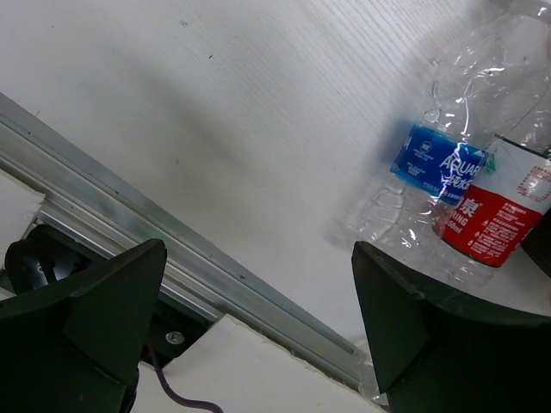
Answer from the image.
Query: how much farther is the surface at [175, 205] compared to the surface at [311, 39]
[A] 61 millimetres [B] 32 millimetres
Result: A
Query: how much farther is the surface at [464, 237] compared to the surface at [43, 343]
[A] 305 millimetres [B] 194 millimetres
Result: B
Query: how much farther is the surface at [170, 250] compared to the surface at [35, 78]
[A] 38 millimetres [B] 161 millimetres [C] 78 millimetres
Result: C
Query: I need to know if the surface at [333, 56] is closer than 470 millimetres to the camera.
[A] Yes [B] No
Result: A
